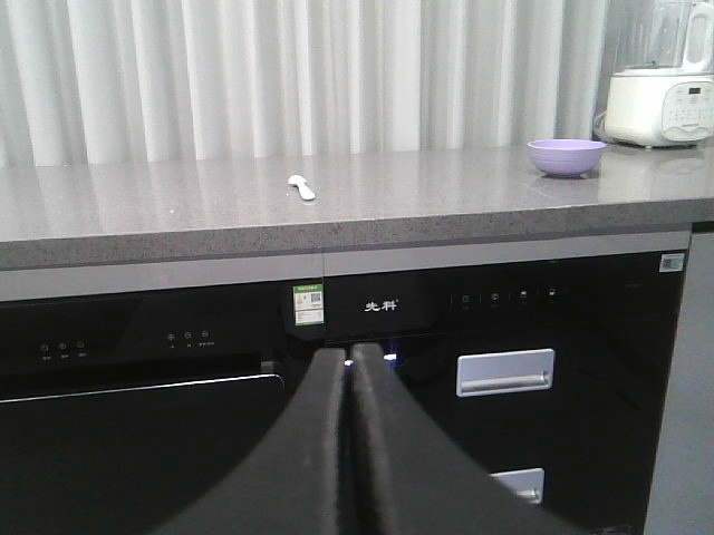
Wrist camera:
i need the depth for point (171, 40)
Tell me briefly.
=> Approximately 1302 millimeters.
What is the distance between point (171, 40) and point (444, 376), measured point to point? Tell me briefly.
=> ~988 millimeters
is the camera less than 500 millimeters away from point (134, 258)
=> no
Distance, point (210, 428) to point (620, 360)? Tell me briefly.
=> It's about 673 millimeters.
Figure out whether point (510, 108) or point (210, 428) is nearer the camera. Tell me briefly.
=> Point (210, 428) is nearer.
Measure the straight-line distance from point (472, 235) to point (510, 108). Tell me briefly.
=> 757 millimeters or so.
